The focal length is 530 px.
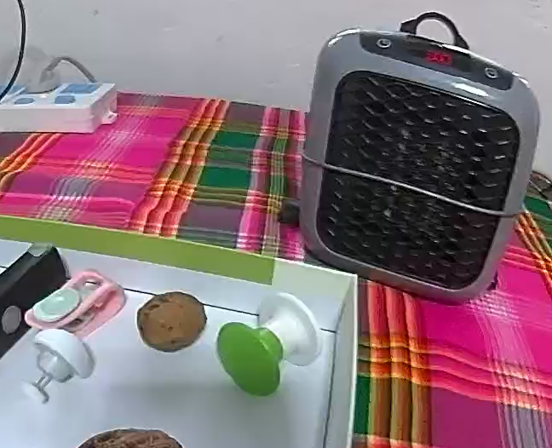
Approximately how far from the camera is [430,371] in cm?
23.8

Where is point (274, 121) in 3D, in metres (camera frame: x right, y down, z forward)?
(0.002, -0.098, 0.498)

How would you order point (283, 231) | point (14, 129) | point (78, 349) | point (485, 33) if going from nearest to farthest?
point (78, 349), point (283, 231), point (14, 129), point (485, 33)

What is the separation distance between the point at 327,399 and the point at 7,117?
0.374 metres

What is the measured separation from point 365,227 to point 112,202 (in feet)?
0.528

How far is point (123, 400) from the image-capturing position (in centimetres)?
19.5

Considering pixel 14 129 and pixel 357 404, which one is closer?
pixel 357 404

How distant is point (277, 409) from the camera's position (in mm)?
204

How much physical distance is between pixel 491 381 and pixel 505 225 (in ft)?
0.251

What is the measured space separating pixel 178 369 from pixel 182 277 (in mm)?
48

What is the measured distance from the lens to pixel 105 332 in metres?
0.225

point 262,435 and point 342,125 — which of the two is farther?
point 342,125

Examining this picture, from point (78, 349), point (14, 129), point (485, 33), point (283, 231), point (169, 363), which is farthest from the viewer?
point (485, 33)

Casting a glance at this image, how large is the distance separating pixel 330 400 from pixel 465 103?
147 mm

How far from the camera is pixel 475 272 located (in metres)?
0.262

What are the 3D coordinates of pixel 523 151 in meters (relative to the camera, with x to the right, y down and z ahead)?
(0.121, -0.041, 0.234)

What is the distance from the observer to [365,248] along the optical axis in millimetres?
272

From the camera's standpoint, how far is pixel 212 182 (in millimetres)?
370

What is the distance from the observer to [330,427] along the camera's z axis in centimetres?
19.3

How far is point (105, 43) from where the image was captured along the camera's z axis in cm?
56.9

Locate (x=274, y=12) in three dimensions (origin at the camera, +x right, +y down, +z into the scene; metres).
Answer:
(0.012, -0.232, 0.547)

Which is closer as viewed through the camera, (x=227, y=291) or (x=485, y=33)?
(x=227, y=291)

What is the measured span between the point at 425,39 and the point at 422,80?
0.027 metres
